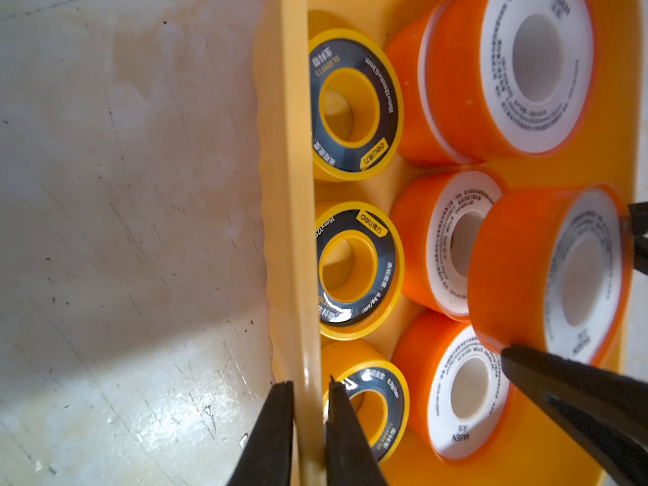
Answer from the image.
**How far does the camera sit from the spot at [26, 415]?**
roughly 0.091 metres

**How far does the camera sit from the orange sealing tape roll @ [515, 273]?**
roughly 0.115 metres

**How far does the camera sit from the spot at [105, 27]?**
roughly 0.090 metres

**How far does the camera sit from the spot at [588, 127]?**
roughly 0.148 metres

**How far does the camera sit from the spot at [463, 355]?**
roughly 0.154 metres

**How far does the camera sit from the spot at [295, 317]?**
roughly 0.067 metres

